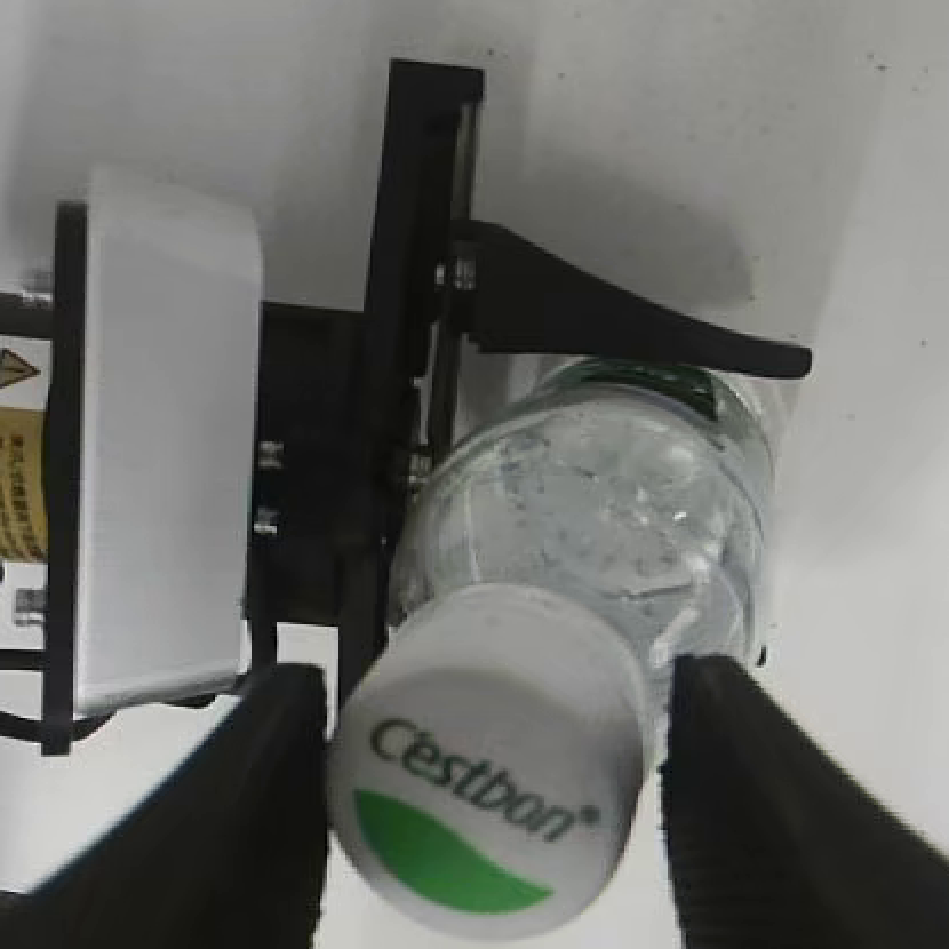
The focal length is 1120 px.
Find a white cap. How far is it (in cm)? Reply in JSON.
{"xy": [490, 755], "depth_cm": 10.4}
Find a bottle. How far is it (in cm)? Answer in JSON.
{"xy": [581, 549], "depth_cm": 14.7}
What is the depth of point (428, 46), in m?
0.26
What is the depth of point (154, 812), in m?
0.09
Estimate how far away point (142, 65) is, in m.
0.28
